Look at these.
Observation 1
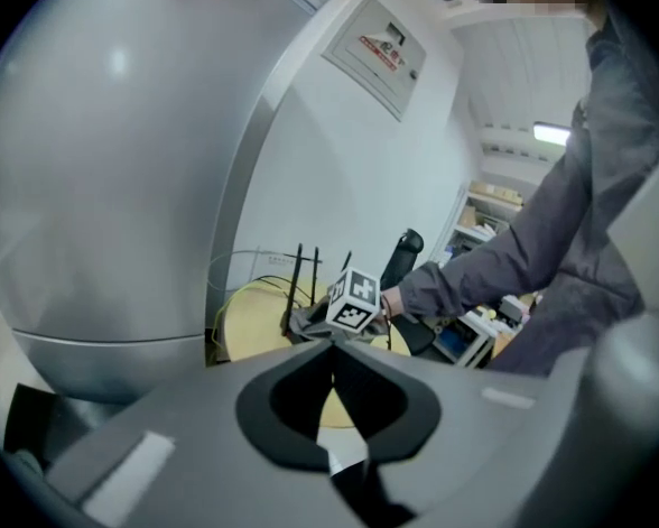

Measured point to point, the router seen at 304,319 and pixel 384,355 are 0.32 m apart.
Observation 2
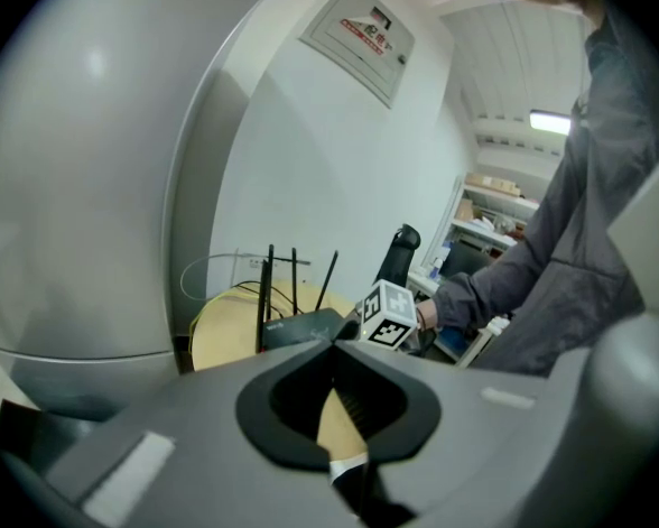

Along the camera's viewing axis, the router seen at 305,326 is 0.40 m out.
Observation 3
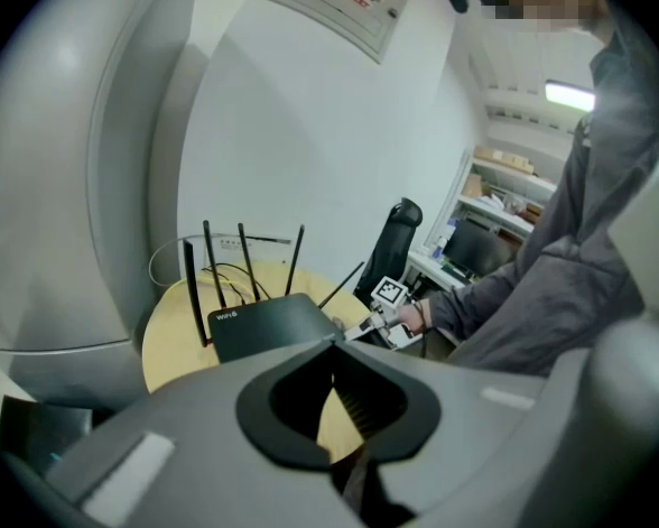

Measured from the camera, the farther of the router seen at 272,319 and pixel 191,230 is pixel 191,230.
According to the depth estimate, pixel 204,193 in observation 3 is 0.42 m from the camera.
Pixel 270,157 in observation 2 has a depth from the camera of 0.48 m.
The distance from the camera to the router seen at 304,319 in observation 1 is 0.38 m.
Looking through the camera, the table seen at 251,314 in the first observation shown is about 0.42 m away.
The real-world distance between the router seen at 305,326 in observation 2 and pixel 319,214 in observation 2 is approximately 0.44 m.
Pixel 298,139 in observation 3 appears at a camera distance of 0.47 m.
